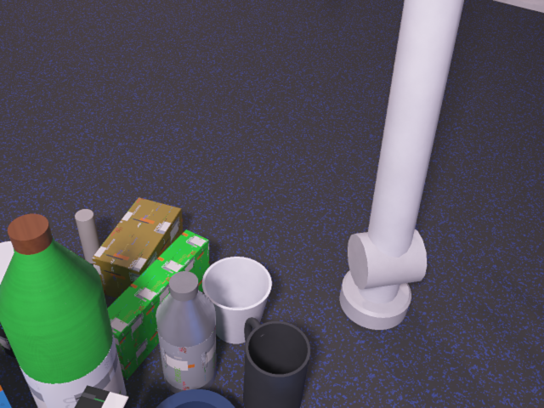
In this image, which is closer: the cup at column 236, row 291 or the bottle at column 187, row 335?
bottle
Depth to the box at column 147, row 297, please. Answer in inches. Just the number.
26.1
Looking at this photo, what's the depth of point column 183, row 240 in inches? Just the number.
28.9
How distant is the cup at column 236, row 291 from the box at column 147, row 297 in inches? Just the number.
5.3
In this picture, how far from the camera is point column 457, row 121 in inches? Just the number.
46.0
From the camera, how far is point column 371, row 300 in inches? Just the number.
29.4
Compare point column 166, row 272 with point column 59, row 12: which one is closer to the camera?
point column 166, row 272
